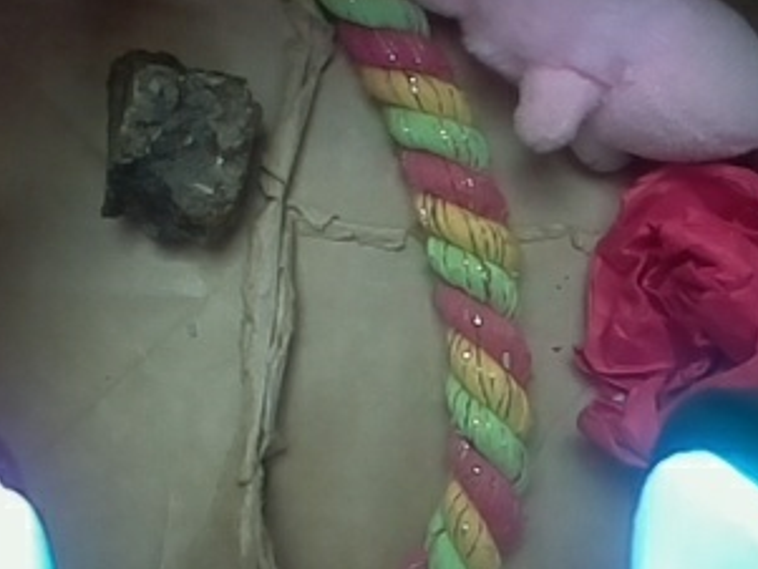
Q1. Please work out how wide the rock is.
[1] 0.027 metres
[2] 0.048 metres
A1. 1

